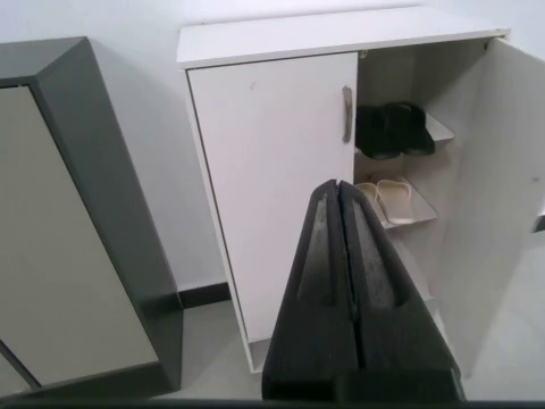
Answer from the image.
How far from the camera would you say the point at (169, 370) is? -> approximately 85 cm
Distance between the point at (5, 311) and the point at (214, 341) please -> approximately 48 cm
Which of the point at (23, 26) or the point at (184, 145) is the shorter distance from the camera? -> the point at (23, 26)
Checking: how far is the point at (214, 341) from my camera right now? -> approximately 99 cm
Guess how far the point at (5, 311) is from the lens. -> approximately 66 cm
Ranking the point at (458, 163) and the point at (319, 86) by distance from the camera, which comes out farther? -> the point at (458, 163)
